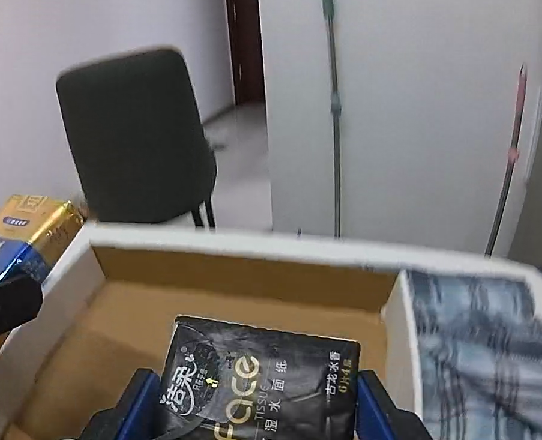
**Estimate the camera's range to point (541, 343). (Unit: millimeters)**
196

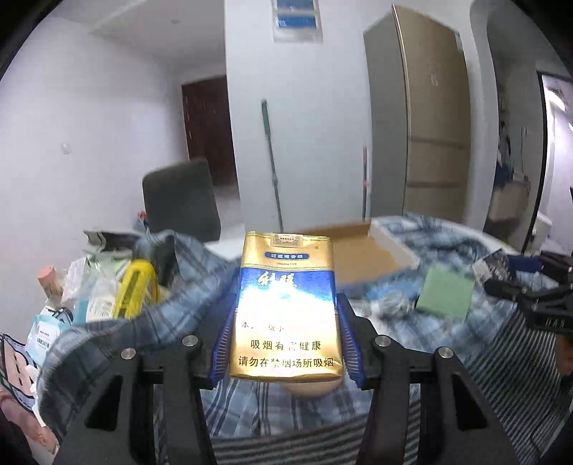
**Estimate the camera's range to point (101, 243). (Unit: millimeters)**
418

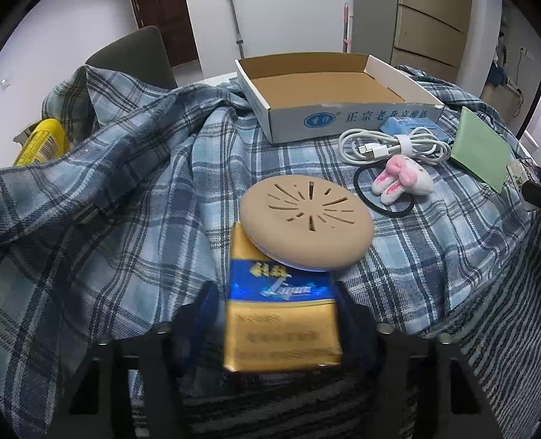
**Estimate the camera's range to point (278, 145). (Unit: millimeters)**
204

